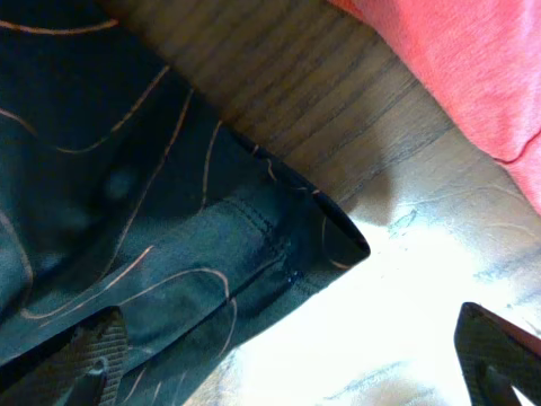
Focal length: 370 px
In the gripper frame, the vertical correction needed to align with the red cloth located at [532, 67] is 64mm up.
The z-distance from the camera to the red cloth is 92mm.
The TCP must translate sideways to align with the red cloth, by 62mm to the right.
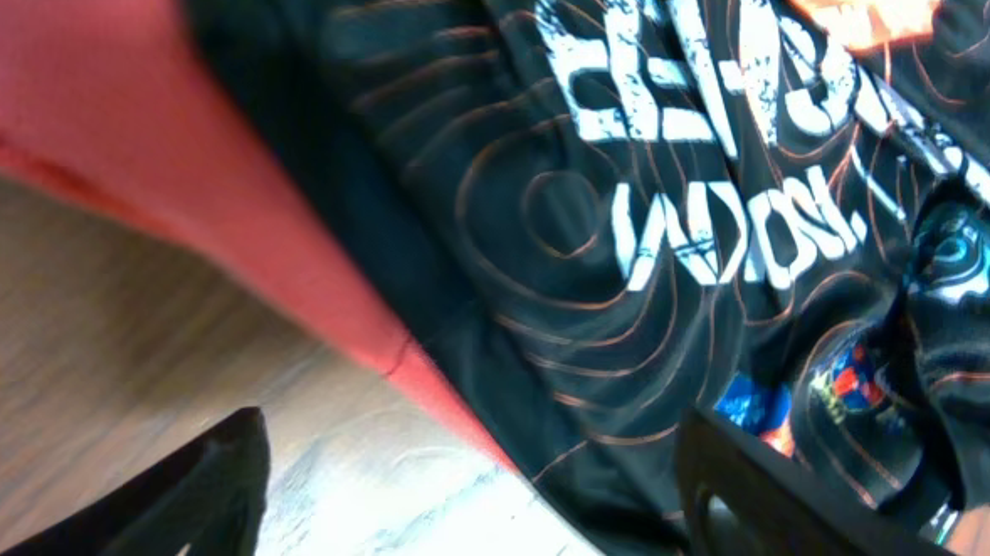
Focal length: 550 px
In the gripper frame, the vertical correction needed to align with the red cloth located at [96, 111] is 50mm up.
The z-distance from the camera to the red cloth is 119mm.
The TCP must translate sideways to align with the red cloth, by 82mm to the left.
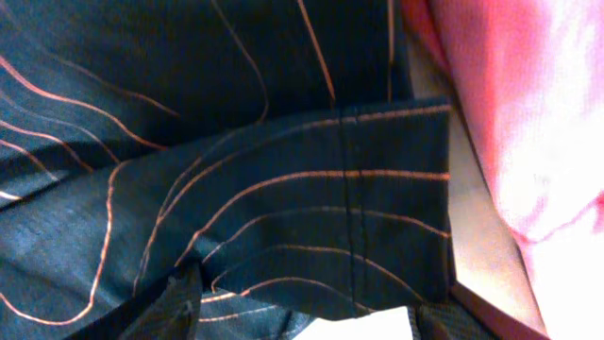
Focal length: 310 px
In the gripper frame, the vertical correction needed to align with the red cloth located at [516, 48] is 68mm up.
The z-distance from the camera to the red cloth is 62mm.
The TCP must translate sideways to align with the red cloth, by 44mm to the right.
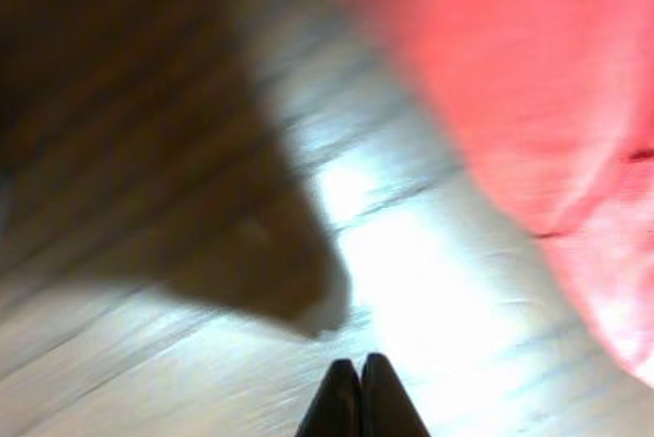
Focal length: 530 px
In the gripper frame, the vertical correction needed to align with the red cloth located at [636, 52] is 60mm up.
The z-distance from the camera to the red cloth is 70mm.
The TCP must translate sideways to align with the red cloth, by 38mm to the right.
